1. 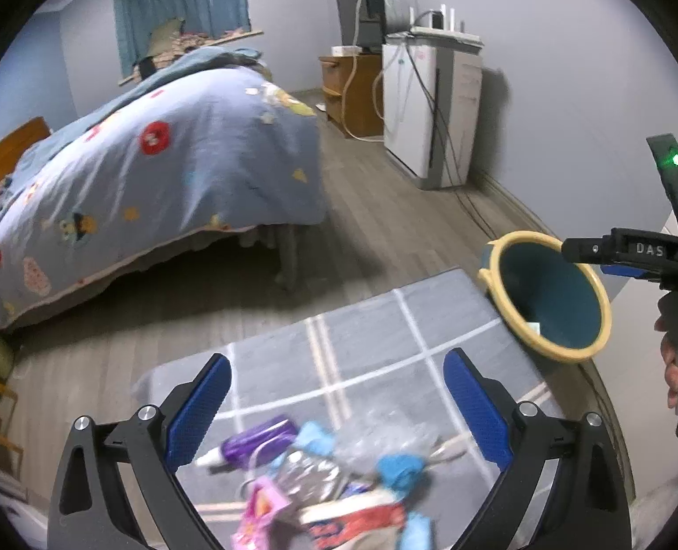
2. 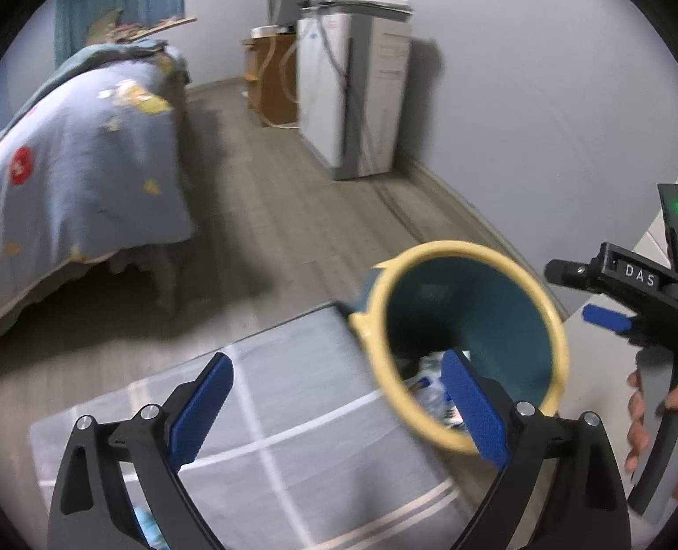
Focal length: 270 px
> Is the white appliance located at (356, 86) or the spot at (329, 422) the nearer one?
In the comparison between the white appliance located at (356, 86) and the spot at (329, 422), the closer to the camera is the spot at (329, 422).
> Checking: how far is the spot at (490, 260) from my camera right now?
The distance between the lens and the spot at (490, 260) is 32.9 cm.
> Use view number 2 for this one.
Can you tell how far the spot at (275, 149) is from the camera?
The distance from the camera to the spot at (275, 149) is 105.3 cm.
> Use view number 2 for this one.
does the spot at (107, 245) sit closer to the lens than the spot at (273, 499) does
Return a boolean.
false
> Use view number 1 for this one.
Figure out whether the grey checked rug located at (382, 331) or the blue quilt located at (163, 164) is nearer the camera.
Measured from the camera, the closer of the blue quilt located at (163, 164) and the grey checked rug located at (382, 331) is the grey checked rug.
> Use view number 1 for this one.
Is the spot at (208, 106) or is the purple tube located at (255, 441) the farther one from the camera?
As for the spot at (208, 106) and the purple tube located at (255, 441), the farther away is the spot at (208, 106).
